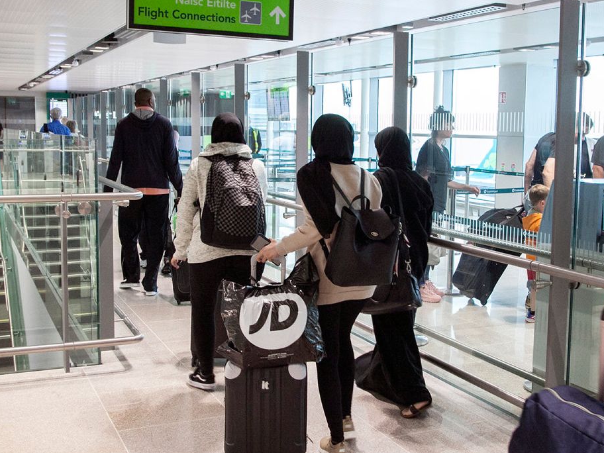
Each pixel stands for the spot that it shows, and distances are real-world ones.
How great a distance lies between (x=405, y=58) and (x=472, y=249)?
5.37 ft

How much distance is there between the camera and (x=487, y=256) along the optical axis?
391 cm

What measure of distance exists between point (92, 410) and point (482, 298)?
2188 millimetres

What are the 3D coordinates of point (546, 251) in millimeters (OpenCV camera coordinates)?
(1207, 123, 3829)

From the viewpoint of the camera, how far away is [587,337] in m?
3.64

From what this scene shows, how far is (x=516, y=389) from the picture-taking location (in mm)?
4113

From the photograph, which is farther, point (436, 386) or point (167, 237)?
point (167, 237)

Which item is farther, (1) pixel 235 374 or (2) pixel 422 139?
(2) pixel 422 139

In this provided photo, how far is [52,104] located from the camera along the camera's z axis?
28260 mm

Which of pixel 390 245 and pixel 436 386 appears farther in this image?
pixel 436 386

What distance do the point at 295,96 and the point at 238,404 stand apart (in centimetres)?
518

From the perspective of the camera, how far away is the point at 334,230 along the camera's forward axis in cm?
311

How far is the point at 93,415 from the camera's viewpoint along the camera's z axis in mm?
3986

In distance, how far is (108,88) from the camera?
19.5 metres

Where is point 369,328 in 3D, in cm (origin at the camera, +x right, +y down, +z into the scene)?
(45, 68, 522)

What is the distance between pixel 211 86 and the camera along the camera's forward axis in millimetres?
11939

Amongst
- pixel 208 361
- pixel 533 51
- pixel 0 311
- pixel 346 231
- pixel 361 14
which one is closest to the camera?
pixel 346 231

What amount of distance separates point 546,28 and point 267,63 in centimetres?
574

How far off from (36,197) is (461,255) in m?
2.45

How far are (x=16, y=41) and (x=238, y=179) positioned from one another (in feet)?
21.6

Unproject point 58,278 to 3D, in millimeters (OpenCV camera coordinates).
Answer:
(-1606, 343, 5250)

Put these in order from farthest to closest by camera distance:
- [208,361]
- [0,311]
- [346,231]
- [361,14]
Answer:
[0,311] → [361,14] → [208,361] → [346,231]

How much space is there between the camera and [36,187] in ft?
19.9
